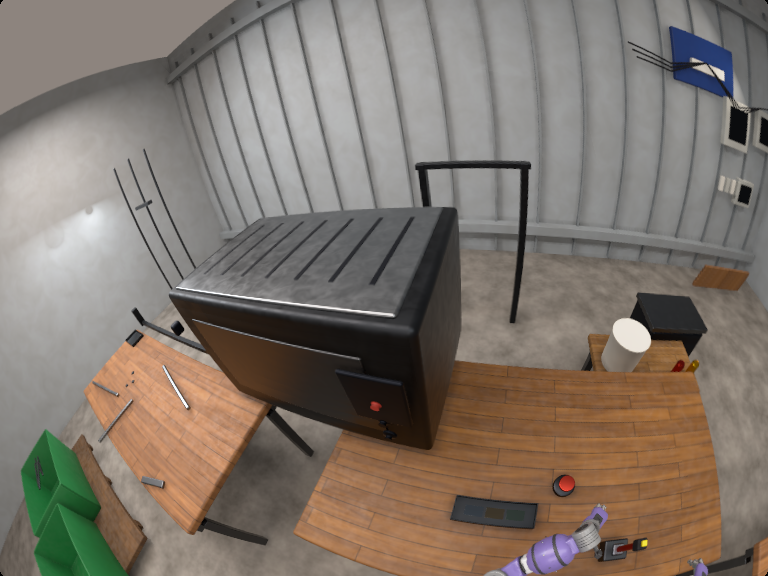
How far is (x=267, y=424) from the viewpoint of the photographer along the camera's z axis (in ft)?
7.394

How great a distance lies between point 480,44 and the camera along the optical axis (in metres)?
2.257

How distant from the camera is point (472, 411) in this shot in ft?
4.047

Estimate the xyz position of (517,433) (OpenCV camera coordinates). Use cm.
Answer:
(60.0, 65.4, 108.4)

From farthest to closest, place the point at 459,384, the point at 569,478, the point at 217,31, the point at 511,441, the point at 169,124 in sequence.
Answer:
the point at 169,124 > the point at 217,31 > the point at 459,384 > the point at 511,441 > the point at 569,478

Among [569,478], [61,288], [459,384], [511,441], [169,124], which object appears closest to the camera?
[569,478]

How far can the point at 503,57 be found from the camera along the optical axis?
2.269 m

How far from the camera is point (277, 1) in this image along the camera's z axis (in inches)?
88.92

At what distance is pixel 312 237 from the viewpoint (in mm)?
1181

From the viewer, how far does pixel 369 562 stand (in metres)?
0.745

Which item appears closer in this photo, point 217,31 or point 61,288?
point 61,288

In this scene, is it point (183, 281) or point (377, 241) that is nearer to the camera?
point (377, 241)

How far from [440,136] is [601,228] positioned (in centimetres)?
242.6

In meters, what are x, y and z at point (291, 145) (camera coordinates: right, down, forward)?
(-1.376, -2.119, 3.773)

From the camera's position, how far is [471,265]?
365.8 centimetres

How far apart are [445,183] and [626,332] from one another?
279.6 centimetres

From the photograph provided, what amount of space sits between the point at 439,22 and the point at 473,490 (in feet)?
13.216

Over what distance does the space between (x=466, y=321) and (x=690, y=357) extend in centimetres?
262.3

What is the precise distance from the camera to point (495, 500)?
0.850 metres

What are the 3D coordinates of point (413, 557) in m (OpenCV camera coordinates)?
(0.111, 1.015, 0.743)

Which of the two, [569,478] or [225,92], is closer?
[569,478]

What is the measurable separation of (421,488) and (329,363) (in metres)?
0.693

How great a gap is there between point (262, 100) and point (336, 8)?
1.791 meters
